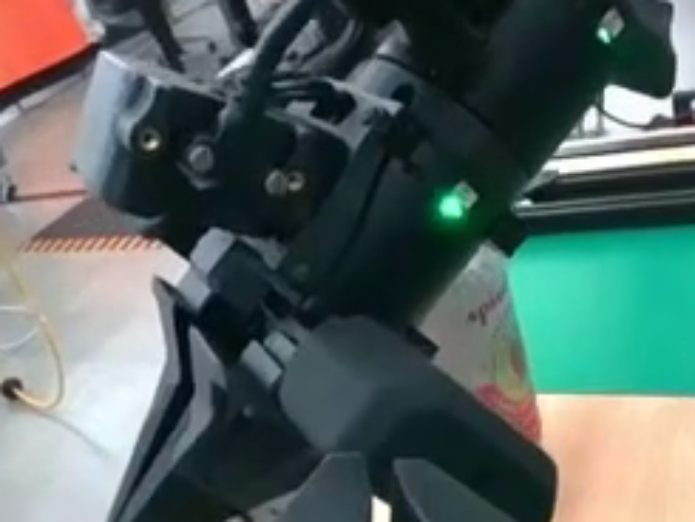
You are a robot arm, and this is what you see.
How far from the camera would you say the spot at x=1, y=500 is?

Looks like 213.3 cm.

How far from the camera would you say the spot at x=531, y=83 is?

Looks like 24.4 cm.

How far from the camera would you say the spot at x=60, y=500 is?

Looks like 205.7 cm.

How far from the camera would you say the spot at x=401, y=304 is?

Looks like 24.7 cm.

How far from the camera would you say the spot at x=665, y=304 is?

Looks like 59.9 cm.

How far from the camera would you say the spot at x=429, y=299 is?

Looks like 25.3 cm.

